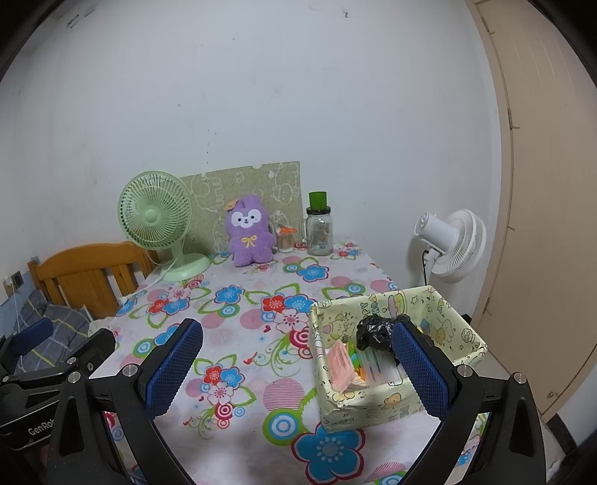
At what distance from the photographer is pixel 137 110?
1.795 ft

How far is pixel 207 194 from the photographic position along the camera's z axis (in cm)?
72.1

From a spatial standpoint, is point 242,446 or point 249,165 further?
point 249,165

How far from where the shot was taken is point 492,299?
0.954m

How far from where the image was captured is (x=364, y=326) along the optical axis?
0.274 meters

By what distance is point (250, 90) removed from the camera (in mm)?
600

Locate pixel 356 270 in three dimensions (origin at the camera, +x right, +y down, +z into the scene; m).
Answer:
(0.159, 0.039, 0.595)

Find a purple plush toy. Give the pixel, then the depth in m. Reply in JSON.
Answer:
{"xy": [249, 232], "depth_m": 0.665}

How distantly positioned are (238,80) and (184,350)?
80.2cm

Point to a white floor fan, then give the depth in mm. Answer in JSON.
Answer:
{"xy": [453, 246], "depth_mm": 690}

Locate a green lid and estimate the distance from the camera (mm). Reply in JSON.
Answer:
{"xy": [318, 200], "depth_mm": 645}

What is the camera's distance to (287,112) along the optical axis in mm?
649

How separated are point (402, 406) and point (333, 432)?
8.8 centimetres

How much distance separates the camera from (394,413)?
0.195 m

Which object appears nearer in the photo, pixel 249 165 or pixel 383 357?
pixel 383 357

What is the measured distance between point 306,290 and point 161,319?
0.349 meters

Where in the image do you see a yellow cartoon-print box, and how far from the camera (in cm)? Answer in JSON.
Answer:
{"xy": [394, 401], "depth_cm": 17.5}

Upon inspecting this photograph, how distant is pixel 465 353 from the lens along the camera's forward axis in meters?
0.214

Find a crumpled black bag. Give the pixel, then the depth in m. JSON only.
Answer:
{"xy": [373, 331], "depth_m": 0.264}

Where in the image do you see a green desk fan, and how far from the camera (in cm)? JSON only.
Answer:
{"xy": [158, 221], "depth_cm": 50.5}

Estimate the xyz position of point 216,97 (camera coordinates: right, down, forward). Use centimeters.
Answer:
(-26.5, -52.1, 59.2)

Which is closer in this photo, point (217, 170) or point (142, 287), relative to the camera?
point (142, 287)

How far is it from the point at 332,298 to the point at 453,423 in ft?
1.485
